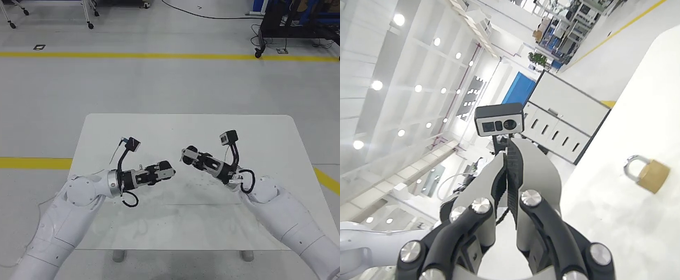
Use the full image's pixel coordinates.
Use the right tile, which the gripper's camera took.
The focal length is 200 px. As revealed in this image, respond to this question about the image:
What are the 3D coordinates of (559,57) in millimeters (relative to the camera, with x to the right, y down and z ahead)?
(1389, -2327, 5782)

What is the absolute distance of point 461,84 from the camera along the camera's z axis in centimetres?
634.3

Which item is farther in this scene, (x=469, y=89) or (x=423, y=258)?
(x=469, y=89)

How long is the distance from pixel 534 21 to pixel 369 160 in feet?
16.83

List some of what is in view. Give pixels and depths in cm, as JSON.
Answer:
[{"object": "brass padlock", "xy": [651, 175], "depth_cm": 28.0}]

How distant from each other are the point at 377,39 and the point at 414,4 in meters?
1.00

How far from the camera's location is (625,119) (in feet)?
1.52

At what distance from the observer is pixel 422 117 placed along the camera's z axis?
5366 mm

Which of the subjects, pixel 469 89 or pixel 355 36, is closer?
pixel 355 36

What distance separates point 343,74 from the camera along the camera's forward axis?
285.8 cm

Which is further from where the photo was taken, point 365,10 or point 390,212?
point 390,212

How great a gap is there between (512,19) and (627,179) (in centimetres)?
554.9

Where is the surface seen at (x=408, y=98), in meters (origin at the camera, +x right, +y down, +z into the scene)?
(-2.352, -0.980, 4.475)

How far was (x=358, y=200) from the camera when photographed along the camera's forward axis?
4066 mm

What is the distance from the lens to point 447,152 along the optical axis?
607.6cm

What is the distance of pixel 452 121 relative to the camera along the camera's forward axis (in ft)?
20.65

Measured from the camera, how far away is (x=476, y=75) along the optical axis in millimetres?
6389

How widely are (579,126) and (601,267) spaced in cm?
220.7
